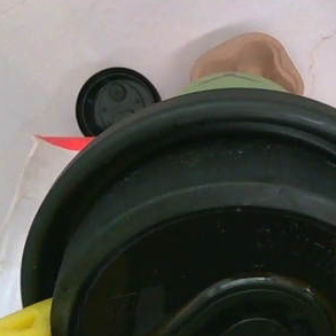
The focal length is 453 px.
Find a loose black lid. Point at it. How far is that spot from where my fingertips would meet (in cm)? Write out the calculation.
Where the fingertips would meet: at (243, 326), depth ~ 9.4 cm
Loose black lid: at (115, 101), depth ~ 49.1 cm
Forward = object depth - fingertip depth = 49.1 - 9.4 = 39.7 cm
Right of the fingertips ~ -13.3 cm
Down from the fingertips ~ -9.7 cm
Straight-line distance = sqrt(forward**2 + right**2 + down**2) = sqrt(39.7**2 + (-13.3)**2 + (-9.7)**2) = 43.0 cm
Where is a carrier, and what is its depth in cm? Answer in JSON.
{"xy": [253, 61], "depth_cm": 48.7}
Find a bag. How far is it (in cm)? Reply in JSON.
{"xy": [61, 142], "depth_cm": 49.3}
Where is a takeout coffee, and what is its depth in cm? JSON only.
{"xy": [235, 275], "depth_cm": 7.6}
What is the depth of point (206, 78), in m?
0.463
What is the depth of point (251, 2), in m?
0.537
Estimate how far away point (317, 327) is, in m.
0.077
